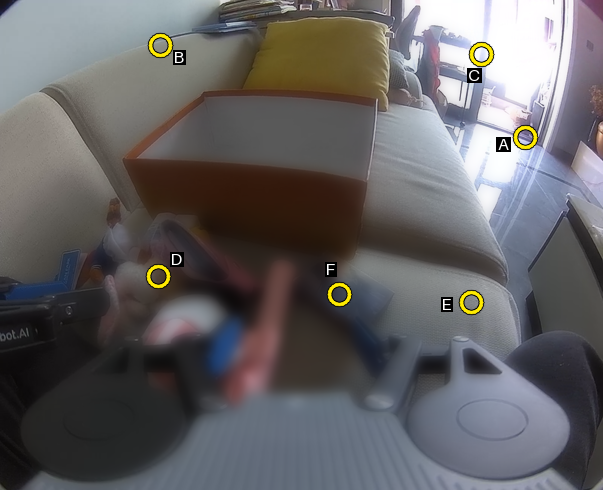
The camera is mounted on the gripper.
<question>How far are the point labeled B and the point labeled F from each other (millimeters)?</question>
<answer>747</answer>
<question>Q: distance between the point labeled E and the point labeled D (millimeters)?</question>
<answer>331</answer>
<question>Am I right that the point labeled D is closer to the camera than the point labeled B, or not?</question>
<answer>Yes</answer>
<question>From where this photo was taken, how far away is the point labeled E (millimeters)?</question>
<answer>285</answer>
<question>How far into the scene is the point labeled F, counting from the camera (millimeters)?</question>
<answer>257</answer>
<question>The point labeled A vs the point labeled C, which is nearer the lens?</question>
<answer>point labeled C</answer>
